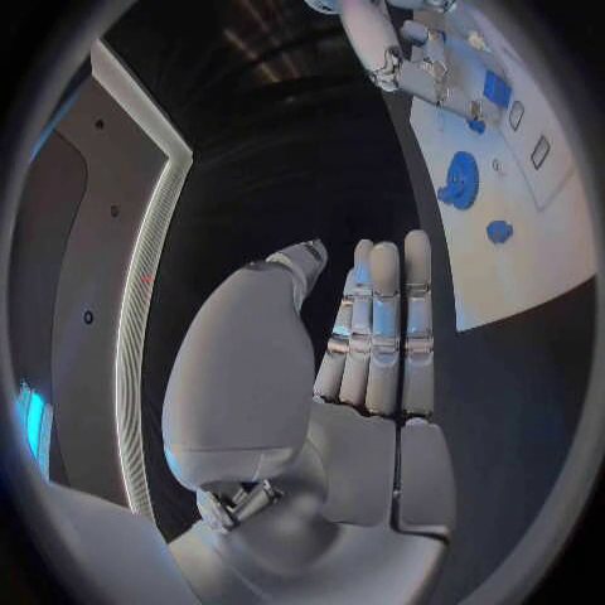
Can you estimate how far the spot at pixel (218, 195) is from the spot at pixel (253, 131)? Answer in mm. 575 millimeters.
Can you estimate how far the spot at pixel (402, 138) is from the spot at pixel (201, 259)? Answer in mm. 1071 millimeters.
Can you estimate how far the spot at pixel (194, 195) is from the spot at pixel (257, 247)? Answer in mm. 907 millimeters.
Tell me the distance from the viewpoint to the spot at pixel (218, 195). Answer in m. 1.008 meters.
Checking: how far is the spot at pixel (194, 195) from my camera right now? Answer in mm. 1131 millimeters.
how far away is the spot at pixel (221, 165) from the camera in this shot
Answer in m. 1.115 meters.
